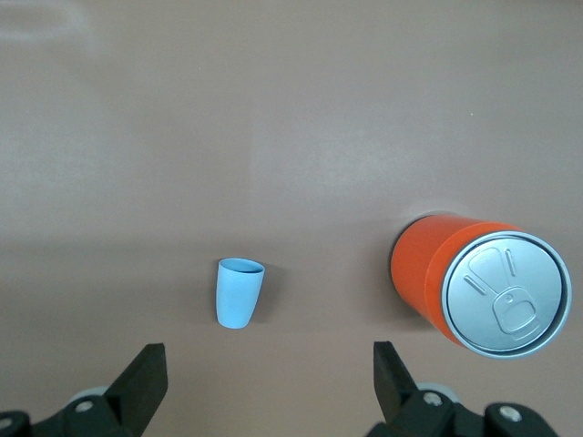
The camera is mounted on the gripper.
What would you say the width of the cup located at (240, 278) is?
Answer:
Approximately 6.9 cm.
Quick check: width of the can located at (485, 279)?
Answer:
Approximately 16.8 cm.
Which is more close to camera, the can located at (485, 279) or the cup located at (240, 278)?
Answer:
The can.
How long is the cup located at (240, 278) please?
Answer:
Approximately 12.3 cm.
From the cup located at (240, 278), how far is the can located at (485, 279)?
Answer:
Approximately 35.7 cm.
